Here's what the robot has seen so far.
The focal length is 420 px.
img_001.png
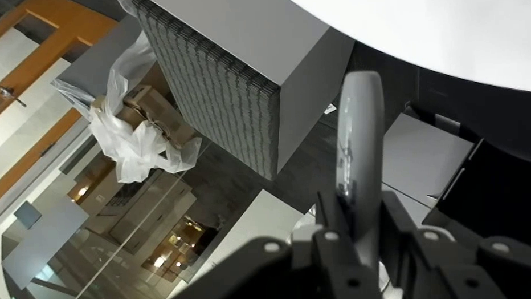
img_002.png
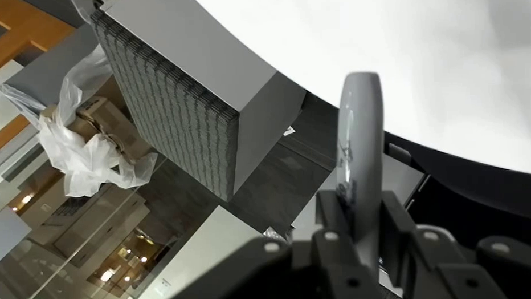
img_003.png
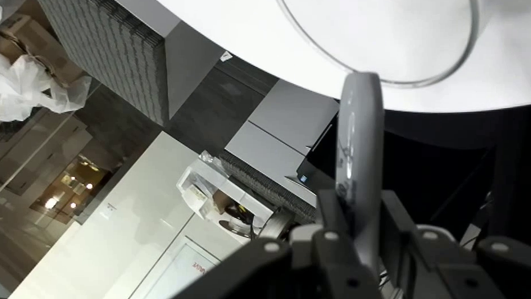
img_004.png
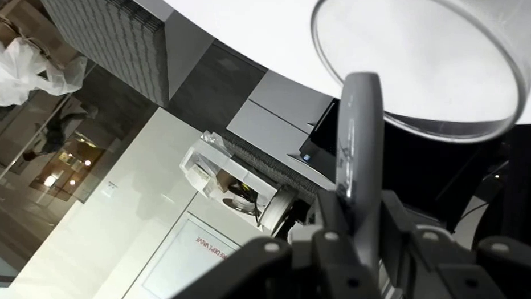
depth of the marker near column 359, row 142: 16 centimetres.
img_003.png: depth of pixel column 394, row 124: 90 centimetres.
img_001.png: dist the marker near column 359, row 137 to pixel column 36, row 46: 458 centimetres.
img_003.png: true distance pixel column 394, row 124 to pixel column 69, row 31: 113 centimetres.
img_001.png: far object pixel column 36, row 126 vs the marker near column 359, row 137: Pixel column 36, row 126.
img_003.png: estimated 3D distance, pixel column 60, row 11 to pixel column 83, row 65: 39 centimetres.
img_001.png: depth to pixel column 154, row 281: 432 centimetres.
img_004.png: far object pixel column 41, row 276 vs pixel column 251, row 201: Pixel column 41, row 276.
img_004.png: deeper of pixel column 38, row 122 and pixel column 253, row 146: Pixel column 38, row 122.
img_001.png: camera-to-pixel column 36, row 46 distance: 406 centimetres.
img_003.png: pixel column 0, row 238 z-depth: 410 centimetres.
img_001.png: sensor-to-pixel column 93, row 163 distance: 381 centimetres.
